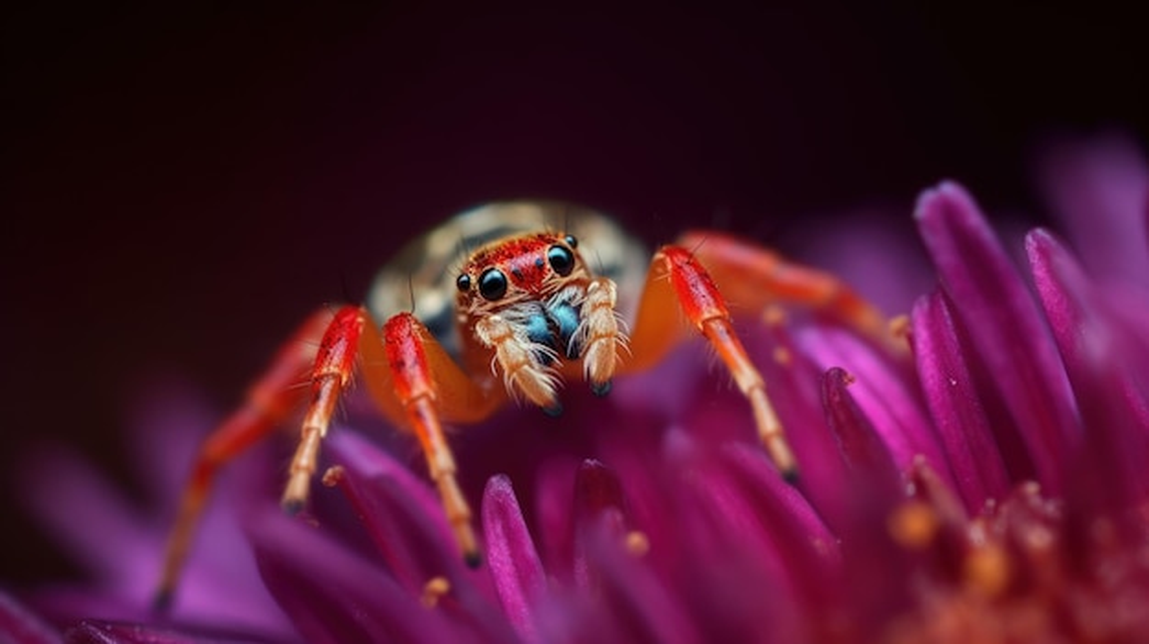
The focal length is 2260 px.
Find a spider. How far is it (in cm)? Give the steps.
Pixel: (509, 340)
Edge pixels: (206, 439), (828, 274)
Size in pixels = √((828 - 206)² + (439 - 274)²) = 644 px
Actual size ≈ 1.1 cm
Distance = focal length × actual size / size in pixels = 2260 × 1.1 / 644 = 3.9 cm
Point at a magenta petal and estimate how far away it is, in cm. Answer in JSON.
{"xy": [1003, 325], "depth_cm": 3.6}
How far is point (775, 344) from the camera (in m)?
0.040
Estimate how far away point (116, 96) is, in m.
0.056
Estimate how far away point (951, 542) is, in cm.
3.2
